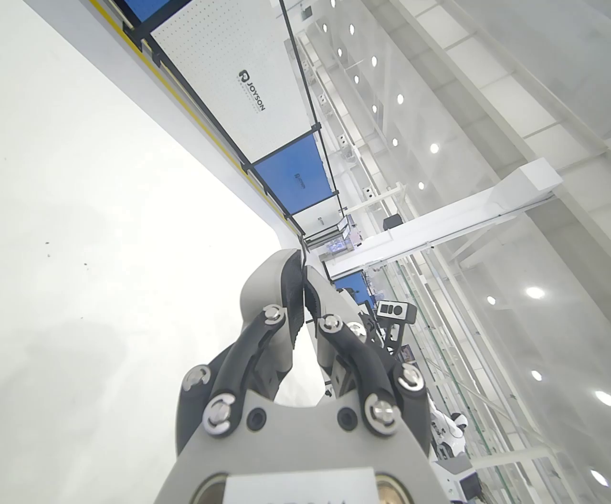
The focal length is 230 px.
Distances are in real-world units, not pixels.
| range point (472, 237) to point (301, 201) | 324 centimetres |
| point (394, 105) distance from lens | 446 centimetres |
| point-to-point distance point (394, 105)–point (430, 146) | 129 centimetres |
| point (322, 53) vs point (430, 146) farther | point (322, 53) |
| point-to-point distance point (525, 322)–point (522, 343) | 40 centimetres |
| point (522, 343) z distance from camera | 343 centimetres |
